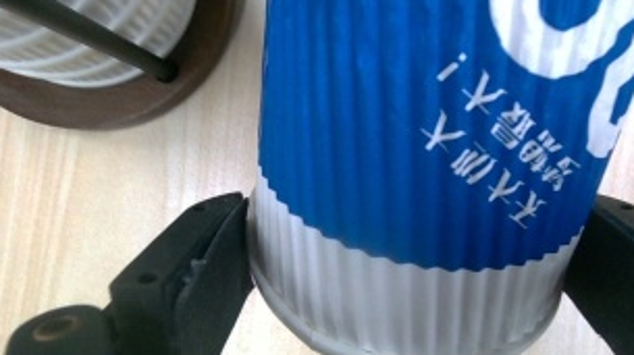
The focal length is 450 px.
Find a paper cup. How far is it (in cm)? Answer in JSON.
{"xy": [456, 50], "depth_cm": 4.8}
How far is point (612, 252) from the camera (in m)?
0.073
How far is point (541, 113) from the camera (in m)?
0.053
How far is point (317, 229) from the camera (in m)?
0.063
